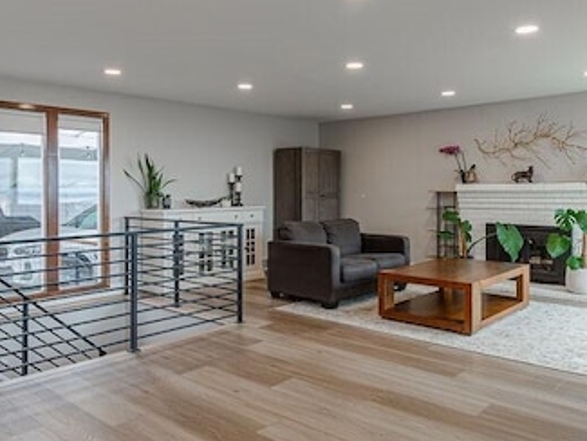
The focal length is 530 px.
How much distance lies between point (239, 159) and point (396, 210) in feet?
8.24

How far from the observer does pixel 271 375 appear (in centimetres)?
365

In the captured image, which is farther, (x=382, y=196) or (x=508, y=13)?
(x=382, y=196)

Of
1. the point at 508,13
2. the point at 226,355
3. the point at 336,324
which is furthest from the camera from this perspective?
the point at 336,324

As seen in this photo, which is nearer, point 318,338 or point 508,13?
point 508,13

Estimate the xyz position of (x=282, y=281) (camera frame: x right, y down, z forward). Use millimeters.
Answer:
(-116, 659, 5937)

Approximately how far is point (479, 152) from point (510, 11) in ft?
13.1

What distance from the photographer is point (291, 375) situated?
3.64 m

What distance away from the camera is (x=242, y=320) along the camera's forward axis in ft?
16.6

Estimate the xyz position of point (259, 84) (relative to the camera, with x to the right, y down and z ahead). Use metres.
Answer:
(-0.37, -1.50, 5.80)

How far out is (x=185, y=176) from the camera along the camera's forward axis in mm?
7110

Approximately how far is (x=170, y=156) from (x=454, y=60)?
149 inches

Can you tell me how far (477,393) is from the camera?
3306mm

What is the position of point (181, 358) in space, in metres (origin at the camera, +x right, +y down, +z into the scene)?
(-0.82, 1.01, 4.00)

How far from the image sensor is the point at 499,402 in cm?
317

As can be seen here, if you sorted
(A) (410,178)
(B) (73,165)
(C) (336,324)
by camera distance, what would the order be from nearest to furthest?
(C) (336,324) → (B) (73,165) → (A) (410,178)

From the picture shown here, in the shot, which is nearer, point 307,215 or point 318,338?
point 318,338

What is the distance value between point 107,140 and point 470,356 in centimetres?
457

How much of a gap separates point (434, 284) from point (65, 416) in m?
3.02

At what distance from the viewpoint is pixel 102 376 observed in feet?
11.9

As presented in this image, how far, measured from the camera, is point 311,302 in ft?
19.1

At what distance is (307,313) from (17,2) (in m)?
3.60

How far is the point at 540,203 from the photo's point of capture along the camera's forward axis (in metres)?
6.60
